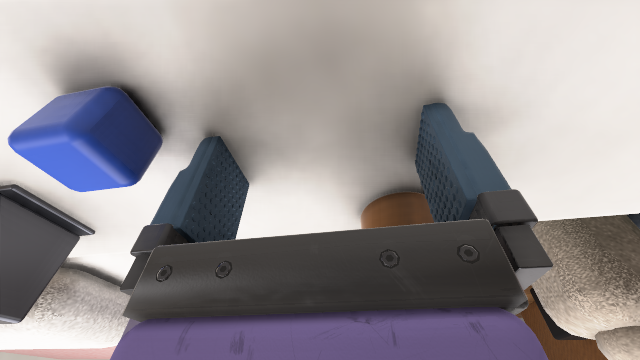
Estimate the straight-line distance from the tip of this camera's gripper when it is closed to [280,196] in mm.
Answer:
48

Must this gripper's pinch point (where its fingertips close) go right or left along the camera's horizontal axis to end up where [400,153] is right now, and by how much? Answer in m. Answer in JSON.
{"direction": "right", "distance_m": 0.041}

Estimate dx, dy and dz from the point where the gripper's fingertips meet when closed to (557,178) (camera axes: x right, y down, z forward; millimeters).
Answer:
(135, 14, 14)

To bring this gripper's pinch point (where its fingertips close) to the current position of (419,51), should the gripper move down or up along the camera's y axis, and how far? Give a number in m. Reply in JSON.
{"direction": "up", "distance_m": 0.032}

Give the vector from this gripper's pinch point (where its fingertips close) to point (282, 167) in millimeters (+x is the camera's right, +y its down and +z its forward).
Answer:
(-22, 8, 10)

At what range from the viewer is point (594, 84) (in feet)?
0.333

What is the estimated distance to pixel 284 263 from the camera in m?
0.065

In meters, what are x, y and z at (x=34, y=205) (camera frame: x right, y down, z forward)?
(-0.188, 0.017, 0.166)

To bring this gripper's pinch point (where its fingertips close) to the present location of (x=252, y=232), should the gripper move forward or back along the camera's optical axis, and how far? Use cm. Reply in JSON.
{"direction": "forward", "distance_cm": 6.6}

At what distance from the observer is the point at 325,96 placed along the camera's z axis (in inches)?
4.23

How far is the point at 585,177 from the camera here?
0.143 meters

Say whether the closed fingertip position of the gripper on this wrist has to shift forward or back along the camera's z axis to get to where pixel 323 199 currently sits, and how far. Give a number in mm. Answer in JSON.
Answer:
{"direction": "forward", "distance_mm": 32}

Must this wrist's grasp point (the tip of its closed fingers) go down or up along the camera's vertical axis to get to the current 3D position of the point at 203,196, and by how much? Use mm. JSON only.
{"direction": "down", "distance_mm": 22}

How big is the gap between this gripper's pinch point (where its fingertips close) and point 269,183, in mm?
42

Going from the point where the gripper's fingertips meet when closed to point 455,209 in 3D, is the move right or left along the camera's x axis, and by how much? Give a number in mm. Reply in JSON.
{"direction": "right", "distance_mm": 44}

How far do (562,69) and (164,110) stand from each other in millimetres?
165

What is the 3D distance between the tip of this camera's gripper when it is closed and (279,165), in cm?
2.6

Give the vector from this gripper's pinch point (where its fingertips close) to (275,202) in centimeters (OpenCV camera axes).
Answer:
(-3.1, 3.0, 3.6)

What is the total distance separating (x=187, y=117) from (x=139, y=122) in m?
0.019

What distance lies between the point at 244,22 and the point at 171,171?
3.80 inches
